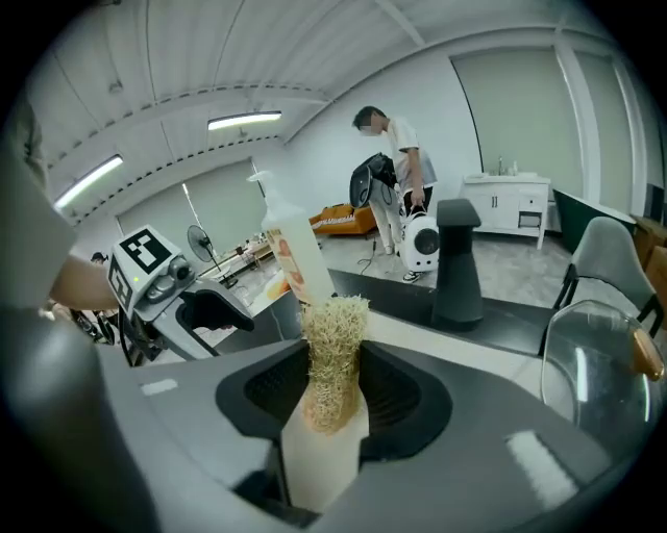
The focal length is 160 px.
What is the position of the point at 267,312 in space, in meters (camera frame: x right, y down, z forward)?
(-0.190, 0.134, 0.396)

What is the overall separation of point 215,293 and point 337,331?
0.187 metres

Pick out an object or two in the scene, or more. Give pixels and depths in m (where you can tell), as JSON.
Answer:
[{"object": "lid", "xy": [600, 376]}, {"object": "scrubber", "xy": [335, 354], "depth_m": 0.091}]

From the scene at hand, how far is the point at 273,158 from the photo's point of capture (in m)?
3.509

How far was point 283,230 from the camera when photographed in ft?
0.897

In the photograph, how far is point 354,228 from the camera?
2877mm

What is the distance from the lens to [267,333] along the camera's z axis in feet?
1.092

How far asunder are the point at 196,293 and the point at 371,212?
291.6 cm

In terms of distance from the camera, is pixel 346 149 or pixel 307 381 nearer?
pixel 307 381

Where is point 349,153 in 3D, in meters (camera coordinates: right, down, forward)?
(0.240, -2.151, 2.697)

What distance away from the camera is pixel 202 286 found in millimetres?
169

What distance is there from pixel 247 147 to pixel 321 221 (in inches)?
105.02

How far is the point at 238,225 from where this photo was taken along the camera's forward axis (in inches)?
137.25

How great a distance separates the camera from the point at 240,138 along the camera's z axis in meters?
2.643

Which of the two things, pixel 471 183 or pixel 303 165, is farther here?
pixel 303 165

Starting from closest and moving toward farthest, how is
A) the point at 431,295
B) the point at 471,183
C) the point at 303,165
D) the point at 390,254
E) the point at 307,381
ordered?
the point at 307,381 < the point at 431,295 < the point at 471,183 < the point at 390,254 < the point at 303,165

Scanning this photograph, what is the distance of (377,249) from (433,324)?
7.040ft

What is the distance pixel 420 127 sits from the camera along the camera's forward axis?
5.471ft
